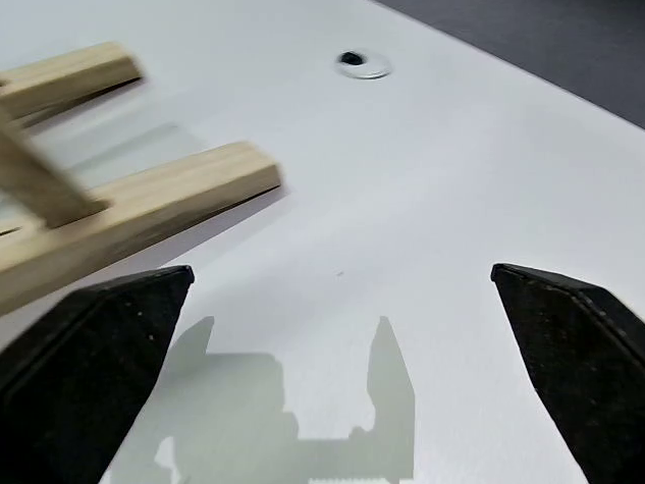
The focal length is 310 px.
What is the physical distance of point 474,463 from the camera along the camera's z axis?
127 mm

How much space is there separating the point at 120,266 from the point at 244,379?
98mm

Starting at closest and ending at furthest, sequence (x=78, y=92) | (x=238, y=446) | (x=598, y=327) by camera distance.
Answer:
(x=598, y=327)
(x=238, y=446)
(x=78, y=92)

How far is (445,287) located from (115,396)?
0.523 ft

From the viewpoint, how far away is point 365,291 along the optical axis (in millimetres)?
174

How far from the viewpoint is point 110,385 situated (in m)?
0.066

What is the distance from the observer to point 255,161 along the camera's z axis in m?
0.206

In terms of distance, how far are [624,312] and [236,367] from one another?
14.6 cm

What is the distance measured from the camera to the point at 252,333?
159 millimetres

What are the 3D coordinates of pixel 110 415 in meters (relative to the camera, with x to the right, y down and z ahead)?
(-0.045, 0.037, 0.066)

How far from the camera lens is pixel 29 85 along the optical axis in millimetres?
256

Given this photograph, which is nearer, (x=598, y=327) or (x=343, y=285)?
(x=598, y=327)

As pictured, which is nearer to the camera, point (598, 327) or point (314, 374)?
point (598, 327)

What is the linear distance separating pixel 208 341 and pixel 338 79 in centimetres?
27.1

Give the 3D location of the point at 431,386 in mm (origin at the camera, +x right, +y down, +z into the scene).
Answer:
(53, 70, 145)

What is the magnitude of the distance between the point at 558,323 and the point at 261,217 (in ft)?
0.549

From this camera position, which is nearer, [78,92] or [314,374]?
[314,374]

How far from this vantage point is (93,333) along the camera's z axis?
64 mm

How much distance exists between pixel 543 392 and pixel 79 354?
102mm

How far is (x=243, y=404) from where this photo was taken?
0.141 metres

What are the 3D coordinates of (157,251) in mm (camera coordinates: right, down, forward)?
(-97, 6, 186)

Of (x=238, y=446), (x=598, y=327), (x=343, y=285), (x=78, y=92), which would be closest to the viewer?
(x=598, y=327)

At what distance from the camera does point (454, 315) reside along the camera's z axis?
0.166m
